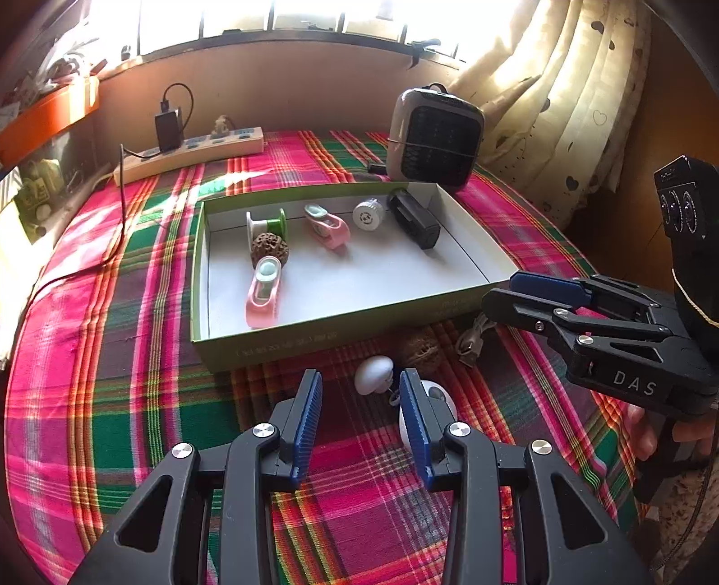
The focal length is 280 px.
[request] what's the real distance the black block seen at (414, 217) to the green-and-white spool seen at (265, 222)
Report lengths in millimeters. Leave out the unit.
[reply] 131
[request] Could you check if the point at (407, 105) is closer to the camera than 600 mm? True or false?
[reply] true
[request] distance from the point at (187, 357) to the white cap seen at (369, 215)? Report lengths in millimeters. Leave out the unit.
[reply] 188
[request] Measured from the camera, is the walnut seen at (268, 246) farther than the shallow box seen at (315, 347)? True or false?
[reply] true
[request] What's the camera depth reading for the black block seen at (414, 217)? Report lengths in millimeters. Leave out the unit.
[reply] 246
[request] If you stretched a string from the shallow box seen at (315, 347) straight to the walnut seen at (268, 246), how long would it be? Report lengths in millimeters. Leave out the unit.
[reply] 80
[request] Compare the white cap seen at (369, 215) with the green-and-white spool seen at (265, 222): which one is closer to the camera?
[reply] green-and-white spool
[request] Which one's further back, the point at (288, 340) or the point at (265, 455)?
[reply] point at (288, 340)
